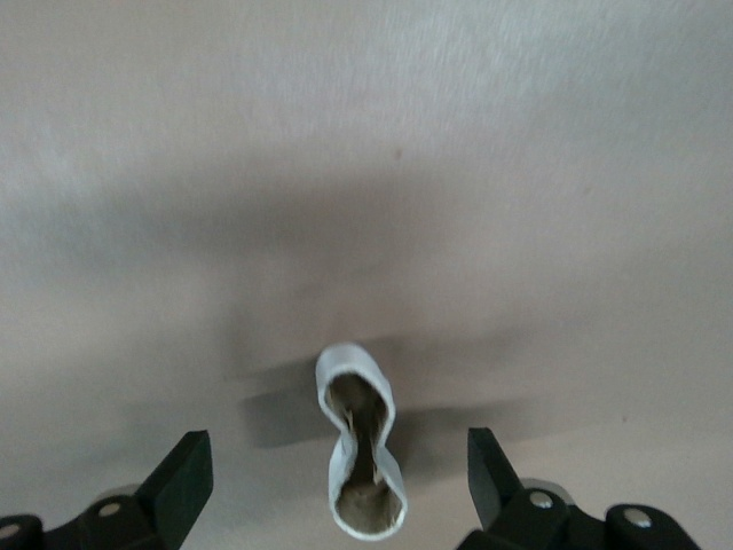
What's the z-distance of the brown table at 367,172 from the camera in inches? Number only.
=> 5.4
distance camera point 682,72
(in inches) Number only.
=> 5.0
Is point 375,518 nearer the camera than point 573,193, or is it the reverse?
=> point 573,193
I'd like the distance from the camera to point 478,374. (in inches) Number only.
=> 6.2
